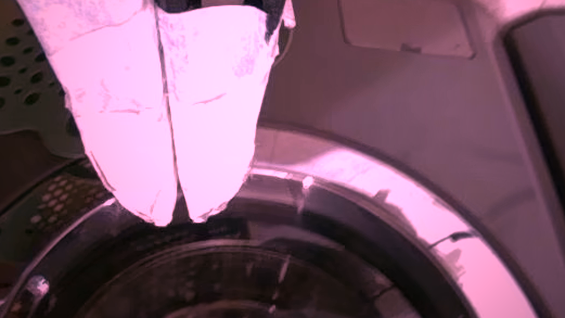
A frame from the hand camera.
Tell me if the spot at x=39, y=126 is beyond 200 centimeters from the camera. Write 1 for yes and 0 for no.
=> 0
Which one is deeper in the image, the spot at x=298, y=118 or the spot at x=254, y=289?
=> The spot at x=298, y=118.
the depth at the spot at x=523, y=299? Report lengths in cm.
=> Approximately 64.7 centimeters.
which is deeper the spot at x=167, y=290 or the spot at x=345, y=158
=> The spot at x=345, y=158.
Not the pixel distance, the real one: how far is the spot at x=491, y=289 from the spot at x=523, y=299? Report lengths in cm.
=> Approximately 2.9 centimeters.
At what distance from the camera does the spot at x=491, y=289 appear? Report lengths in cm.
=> Approximately 64.5 centimeters.
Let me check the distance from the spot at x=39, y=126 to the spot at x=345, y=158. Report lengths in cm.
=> Approximately 30.2 centimeters.
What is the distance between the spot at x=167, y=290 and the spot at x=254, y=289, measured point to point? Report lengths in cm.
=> Approximately 7.5 centimeters.
